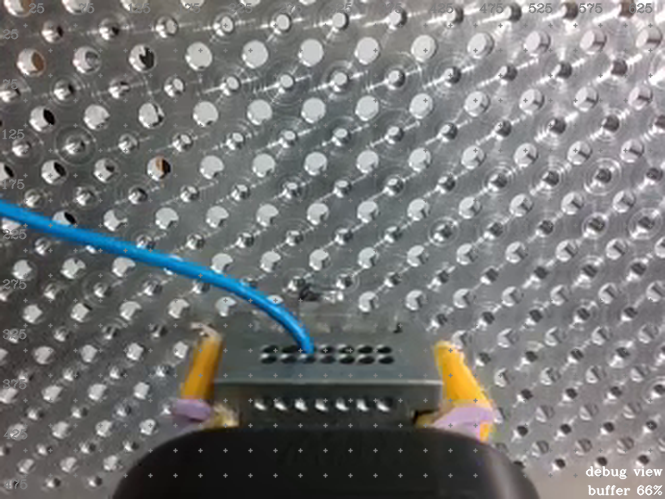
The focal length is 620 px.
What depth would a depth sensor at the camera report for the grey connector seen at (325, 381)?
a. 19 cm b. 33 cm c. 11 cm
c
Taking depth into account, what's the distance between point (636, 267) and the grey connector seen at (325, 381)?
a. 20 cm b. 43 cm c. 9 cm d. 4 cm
a
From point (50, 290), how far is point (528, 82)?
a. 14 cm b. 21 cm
b
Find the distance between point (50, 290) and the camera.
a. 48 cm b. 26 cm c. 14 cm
b
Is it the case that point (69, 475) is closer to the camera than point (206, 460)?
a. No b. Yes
a
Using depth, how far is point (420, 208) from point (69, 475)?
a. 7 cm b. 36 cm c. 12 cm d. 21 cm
d
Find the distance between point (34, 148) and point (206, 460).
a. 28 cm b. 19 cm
b
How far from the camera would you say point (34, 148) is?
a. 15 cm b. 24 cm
b
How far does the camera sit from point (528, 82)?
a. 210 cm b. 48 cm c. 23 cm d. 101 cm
c
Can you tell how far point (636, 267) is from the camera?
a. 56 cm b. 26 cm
b
